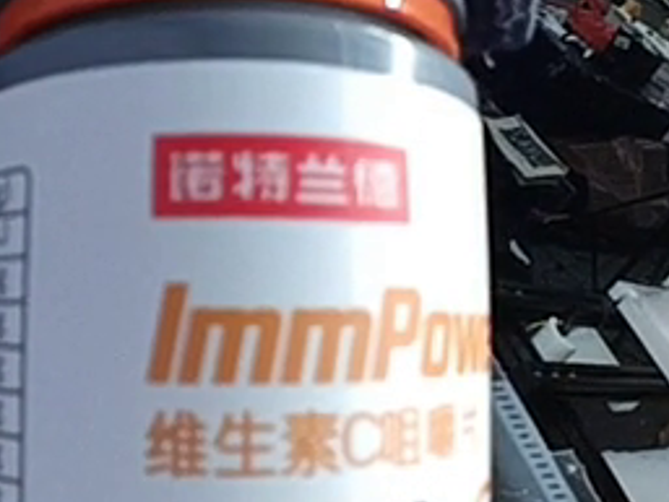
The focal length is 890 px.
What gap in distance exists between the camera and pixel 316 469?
0.210 ft

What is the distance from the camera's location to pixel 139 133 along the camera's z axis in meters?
0.064

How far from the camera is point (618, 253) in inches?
137.48

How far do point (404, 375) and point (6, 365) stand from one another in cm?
3.1

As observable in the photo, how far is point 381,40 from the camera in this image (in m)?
0.071

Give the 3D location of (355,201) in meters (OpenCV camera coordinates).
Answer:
(0.002, -0.004, 0.067)

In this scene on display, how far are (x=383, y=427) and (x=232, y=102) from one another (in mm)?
27

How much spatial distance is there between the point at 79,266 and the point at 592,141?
12.770ft

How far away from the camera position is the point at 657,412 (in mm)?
991

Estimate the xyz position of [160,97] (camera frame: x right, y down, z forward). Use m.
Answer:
(-0.013, -0.011, 0.064)

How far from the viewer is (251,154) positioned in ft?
0.212

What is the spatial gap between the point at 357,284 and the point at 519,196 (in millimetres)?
3134

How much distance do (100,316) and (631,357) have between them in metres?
1.003

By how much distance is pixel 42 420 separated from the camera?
64mm

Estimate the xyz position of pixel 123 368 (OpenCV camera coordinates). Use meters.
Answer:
(-0.015, 0.009, 0.063)

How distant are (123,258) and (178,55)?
16 mm

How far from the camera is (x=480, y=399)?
7.8cm

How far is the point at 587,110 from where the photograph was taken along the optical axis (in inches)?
143.92
